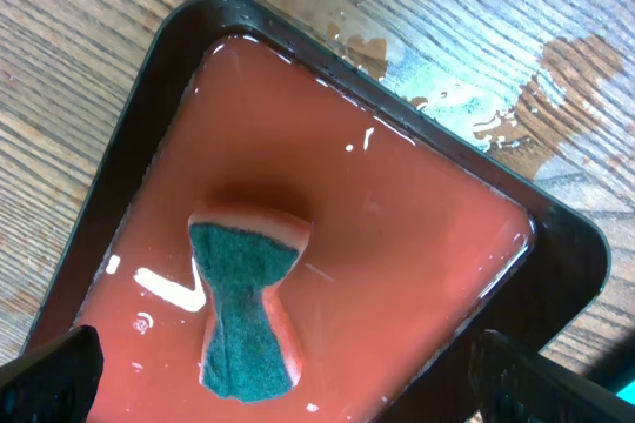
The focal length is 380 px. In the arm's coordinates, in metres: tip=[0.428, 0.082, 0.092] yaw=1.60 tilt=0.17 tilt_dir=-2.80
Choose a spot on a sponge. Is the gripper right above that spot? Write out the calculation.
Sponge: at (251, 240)
Going straight down, the gripper lands at: (293, 244)
Gap right in the image ≈ -0.018 m
Gap up in the image ≈ 0.003 m
Image right, in the arm's axes = (cos(yaw), sin(yaw)) = (cos(1.60), sin(1.60)) = (-0.029, 1.000)
Image up, in the arm's axes = (-sin(yaw), cos(yaw)) = (-1.000, -0.029)
Move = gap right · image right + gap up · image up = -0.018 · (-0.029, 1.000) + 0.003 · (-1.000, -0.029) = (-0.002, -0.018) m
Target = tip + move = (0.428, 0.082) + (-0.002, -0.018) = (0.426, 0.064) m
Distance to move = √((-0.002)² + (-0.018)²) = 0.018 m
Lined up (within 0.02 m)? 0.018 < 0.02, so yes
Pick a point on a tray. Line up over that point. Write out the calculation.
Tray: at (537, 300)
Going straight down, the gripper lands at: (293, 244)
Gap right in the image ≈ 0.115 m
Gap up in the image ≈ -0.031 m
Image right, in the arm's axes = (cos(yaw), sin(yaw)) = (cos(1.60), sin(1.60)) = (-0.029, 1.000)
Image up, in the arm's axes = (-sin(yaw), cos(yaw)) = (-1.000, -0.029)
Move = gap right · image right + gap up · image up = 0.115 · (-0.029, 1.000) + (-0.031) · (-1.000, -0.029) = (0.028, 0.116) m
Target = tip + move = (0.428, 0.082) + (0.028, 0.116) = (0.456, 0.198) m
Distance to move = √(0.028² + 0.116²) = 0.119 m
Lined up to begin with (within 0.02 m)? 0.119 ≥ 0.02, so no
